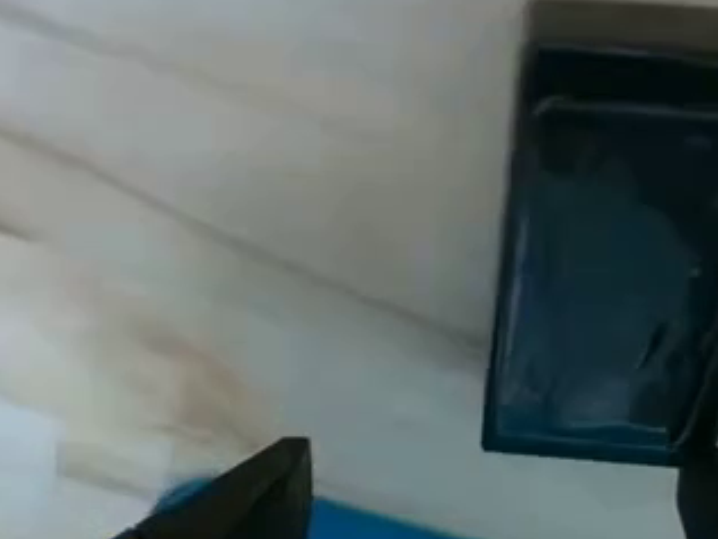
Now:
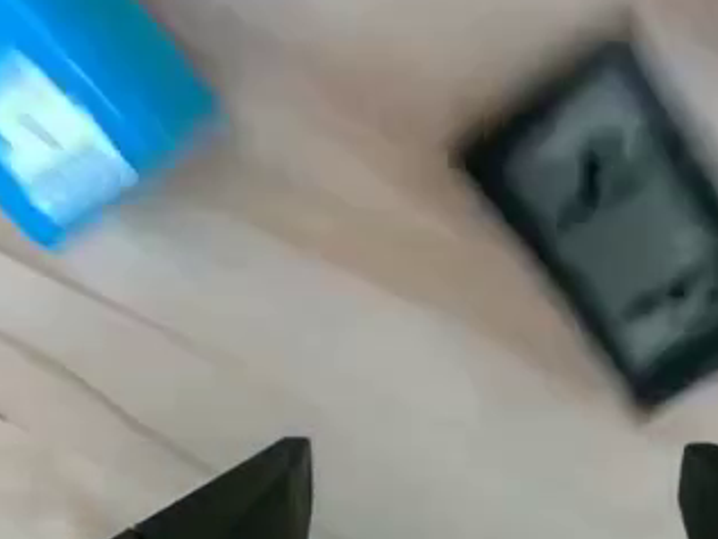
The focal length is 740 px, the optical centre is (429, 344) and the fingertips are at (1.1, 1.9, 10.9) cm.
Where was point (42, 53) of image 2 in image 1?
out of view
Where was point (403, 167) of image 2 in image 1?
out of view
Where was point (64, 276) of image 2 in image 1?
[18, 6]
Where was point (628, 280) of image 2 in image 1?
out of view
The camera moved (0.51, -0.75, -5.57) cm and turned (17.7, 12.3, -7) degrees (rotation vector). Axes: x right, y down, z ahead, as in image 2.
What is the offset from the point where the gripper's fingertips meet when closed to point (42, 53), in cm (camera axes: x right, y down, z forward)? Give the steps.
Same point in image 1: out of view, so can't triangulate
Estimated depth ≈ 9.5 cm
Right of the camera = (x - centre x) * depth / focal length = (42 - 429) * 9.5 / 740 = -5.0 cm
Down from the camera = (y - centre y) * depth / focal length = (53 - 344) * 9.5 / 740 = -3.7 cm
Offset = (right, down, depth) - fingertips = (-5.0, -3.7, 9.5) - (1.1, 1.9, 10.9) = (-6.1, -5.6, -1.4) cm
Between the fingers? no
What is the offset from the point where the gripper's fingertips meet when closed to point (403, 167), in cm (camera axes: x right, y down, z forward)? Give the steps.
Same point in image 1: out of view, so can't triangulate
Estimated depth ≈ 13.2 cm
Right of the camera = (x - centre x) * depth / focal length = (403 - 429) * 13.2 / 740 = -0.5 cm
Down from the camera = (y - centre y) * depth / focal length = (167 - 344) * 13.2 / 740 = -3.2 cm
Offset = (right, down, depth) - fingertips = (-0.5, -3.2, 13.2) - (1.1, 1.9, 10.9) = (-1.6, -5.1, 2.3) cm
Between the fingers? no
